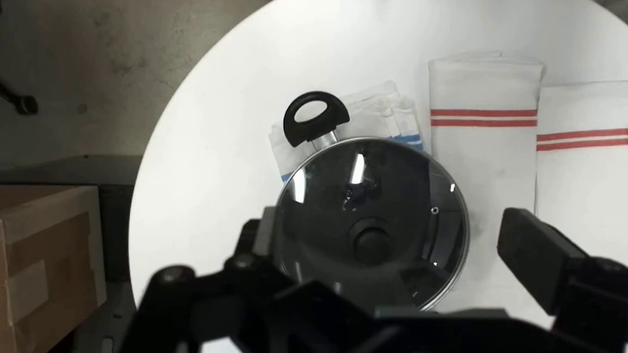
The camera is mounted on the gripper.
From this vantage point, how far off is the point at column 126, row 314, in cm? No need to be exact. 116cm
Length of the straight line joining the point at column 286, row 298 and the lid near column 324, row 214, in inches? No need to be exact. 19in
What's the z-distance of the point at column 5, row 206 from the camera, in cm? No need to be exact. 77cm
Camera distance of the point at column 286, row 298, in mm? 93mm
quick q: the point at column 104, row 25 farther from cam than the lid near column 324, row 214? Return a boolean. true
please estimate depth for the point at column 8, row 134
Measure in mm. 1573mm
